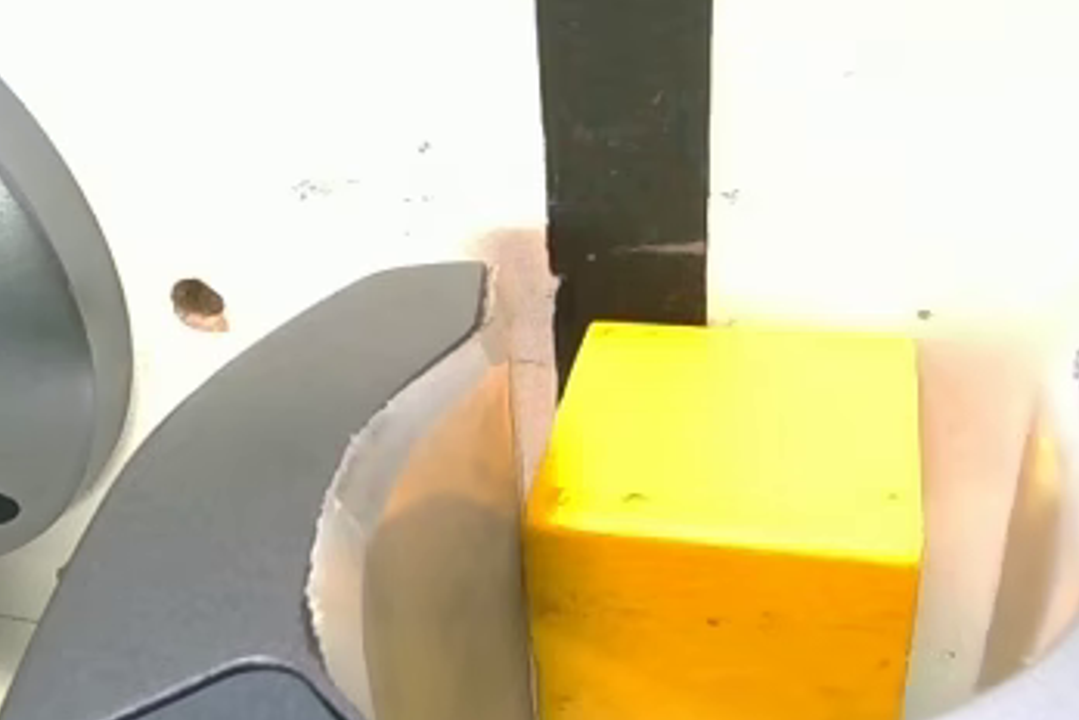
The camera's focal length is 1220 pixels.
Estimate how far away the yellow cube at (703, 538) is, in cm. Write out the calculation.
True size ≈ 3.8 cm
Endpoints: (525, 538), (922, 538)
Size in pixels = 922 − 525 = 397 px
Distance from the camera = focal length × true size / size in pixels = 1220 × 3.8 / 397 = 11.7 cm
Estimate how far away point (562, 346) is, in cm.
16.1
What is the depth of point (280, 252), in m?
0.165
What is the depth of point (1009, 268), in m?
0.139
